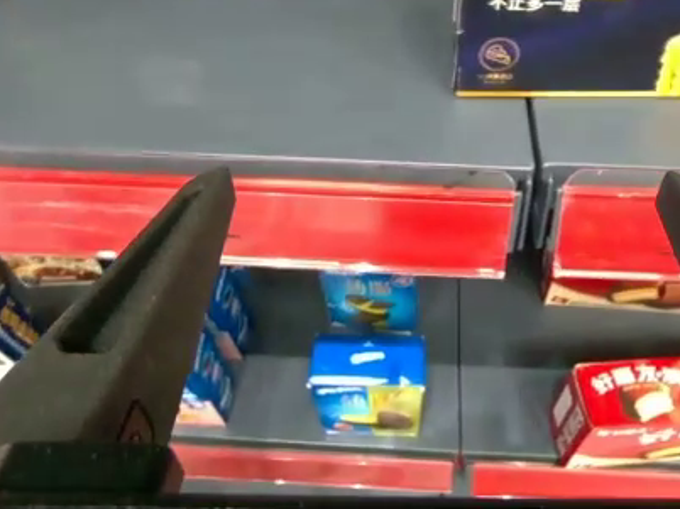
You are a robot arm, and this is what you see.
Which edge of the photo, left or right, is the red carton @ column 643, row 410 nearer to?
A: right
B: left
Answer: A
Of the two upright gridlines in a rule-of-thirds overlay, which one, left or right, is more distant from the red carton @ column 643, row 410?
A: right
B: left
Answer: B
